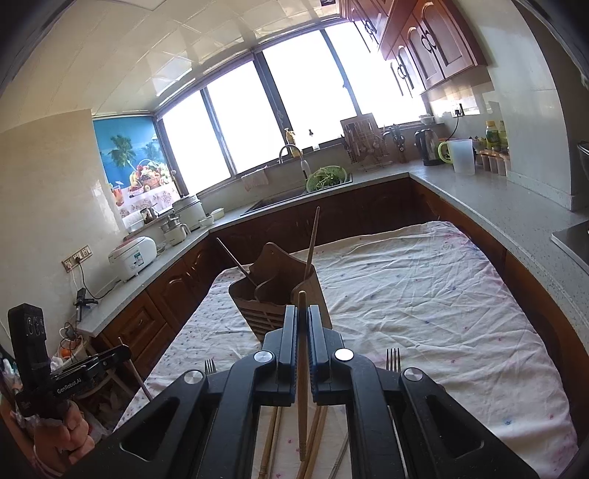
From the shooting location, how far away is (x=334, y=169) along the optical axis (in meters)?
1.52

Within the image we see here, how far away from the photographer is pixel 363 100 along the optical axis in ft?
5.22

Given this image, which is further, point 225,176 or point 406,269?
point 225,176

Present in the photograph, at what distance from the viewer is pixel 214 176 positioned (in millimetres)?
2188

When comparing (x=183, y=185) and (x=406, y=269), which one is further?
(x=183, y=185)

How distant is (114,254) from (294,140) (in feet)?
5.24

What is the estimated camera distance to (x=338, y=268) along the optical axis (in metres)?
0.59

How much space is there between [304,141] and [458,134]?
1256 mm

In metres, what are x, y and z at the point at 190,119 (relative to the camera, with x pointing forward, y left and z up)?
(1.922, 1.169, 1.435)

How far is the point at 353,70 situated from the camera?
1472 mm

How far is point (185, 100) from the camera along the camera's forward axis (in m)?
1.82

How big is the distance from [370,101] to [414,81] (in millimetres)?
612

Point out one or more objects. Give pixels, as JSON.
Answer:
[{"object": "wooden chopstick", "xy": [302, 387]}]

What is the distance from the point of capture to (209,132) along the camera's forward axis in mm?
1968

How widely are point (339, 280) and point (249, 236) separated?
44.01 inches

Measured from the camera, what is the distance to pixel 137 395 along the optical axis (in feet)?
1.13

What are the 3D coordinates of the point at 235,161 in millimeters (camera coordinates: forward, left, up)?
(2095, 640, 915)

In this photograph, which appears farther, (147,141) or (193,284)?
(147,141)
